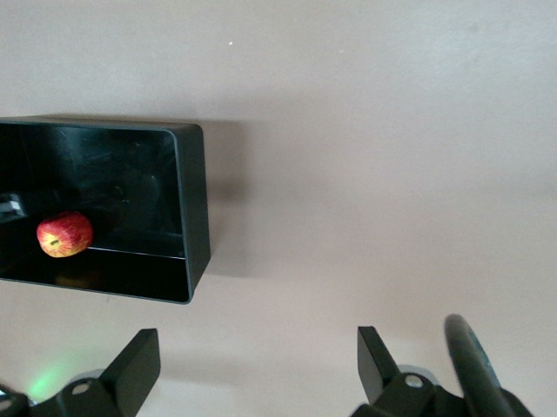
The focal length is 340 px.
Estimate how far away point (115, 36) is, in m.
0.446
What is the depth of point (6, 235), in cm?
49.3
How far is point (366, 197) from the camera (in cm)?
47.3
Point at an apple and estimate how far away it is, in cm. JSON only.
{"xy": [63, 235], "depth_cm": 49.3}
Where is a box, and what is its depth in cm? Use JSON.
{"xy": [188, 208], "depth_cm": 41.8}
